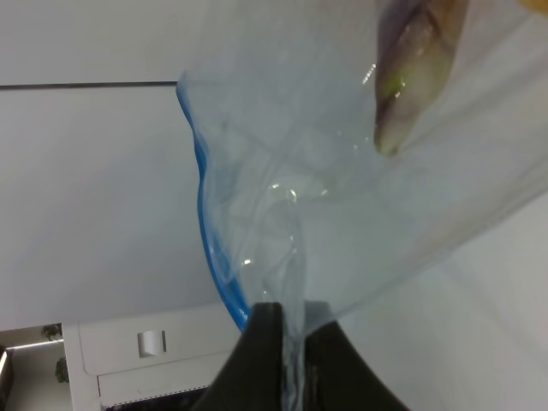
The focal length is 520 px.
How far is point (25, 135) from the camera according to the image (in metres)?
0.628

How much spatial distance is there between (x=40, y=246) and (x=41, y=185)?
9.2cm

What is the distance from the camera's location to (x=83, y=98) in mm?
621

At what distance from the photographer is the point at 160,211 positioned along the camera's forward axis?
716 mm

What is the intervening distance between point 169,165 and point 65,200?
13.9cm

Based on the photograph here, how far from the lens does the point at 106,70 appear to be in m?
0.593

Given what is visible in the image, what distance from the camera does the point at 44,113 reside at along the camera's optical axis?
621 mm

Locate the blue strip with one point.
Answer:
(210, 249)

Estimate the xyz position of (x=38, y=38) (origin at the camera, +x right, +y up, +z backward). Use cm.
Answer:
(-25.2, 17.8, -56.0)

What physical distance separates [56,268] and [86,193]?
0.128 m

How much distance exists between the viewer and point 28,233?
68.7cm

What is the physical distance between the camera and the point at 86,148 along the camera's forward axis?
2.129ft

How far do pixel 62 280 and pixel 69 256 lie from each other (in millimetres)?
44

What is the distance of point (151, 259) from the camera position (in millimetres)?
759

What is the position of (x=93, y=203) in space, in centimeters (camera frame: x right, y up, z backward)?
(-23.8, 0.4, -68.6)
